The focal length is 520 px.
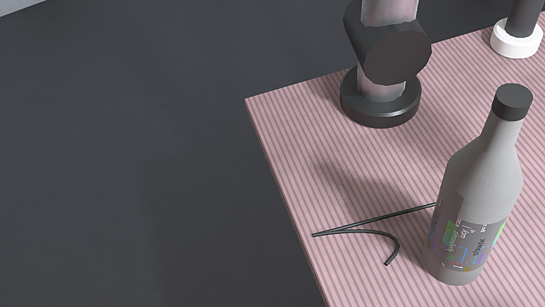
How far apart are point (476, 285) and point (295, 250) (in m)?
1.089

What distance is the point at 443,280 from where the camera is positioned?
0.655m

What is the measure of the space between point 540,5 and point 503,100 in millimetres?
494

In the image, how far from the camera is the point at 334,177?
77.8 centimetres

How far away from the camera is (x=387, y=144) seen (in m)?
0.809

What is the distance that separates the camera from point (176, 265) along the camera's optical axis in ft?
5.647

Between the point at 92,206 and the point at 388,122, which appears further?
the point at 92,206

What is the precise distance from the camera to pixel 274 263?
5.559 feet

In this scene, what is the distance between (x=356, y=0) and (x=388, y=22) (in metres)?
0.086

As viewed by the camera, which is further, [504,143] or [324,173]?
[324,173]

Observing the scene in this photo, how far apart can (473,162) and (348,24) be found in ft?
1.127

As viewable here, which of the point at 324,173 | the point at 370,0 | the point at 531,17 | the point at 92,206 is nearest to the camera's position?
the point at 370,0

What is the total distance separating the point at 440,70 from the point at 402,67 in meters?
0.190

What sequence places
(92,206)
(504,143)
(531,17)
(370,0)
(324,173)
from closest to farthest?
(504,143)
(370,0)
(324,173)
(531,17)
(92,206)

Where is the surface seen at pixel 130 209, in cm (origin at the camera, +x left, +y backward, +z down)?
(51.5, -188.1, 20.2)

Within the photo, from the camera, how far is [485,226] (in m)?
0.544

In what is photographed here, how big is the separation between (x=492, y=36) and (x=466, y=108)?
0.168 m

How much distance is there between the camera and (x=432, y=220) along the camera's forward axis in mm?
617

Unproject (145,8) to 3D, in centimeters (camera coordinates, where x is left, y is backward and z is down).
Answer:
(65.2, -265.3, -73.9)

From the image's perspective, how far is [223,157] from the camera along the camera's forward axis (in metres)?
1.993

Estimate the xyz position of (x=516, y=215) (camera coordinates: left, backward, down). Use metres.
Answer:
(-0.334, -0.711, 0.085)

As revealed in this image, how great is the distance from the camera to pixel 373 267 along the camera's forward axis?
682 millimetres
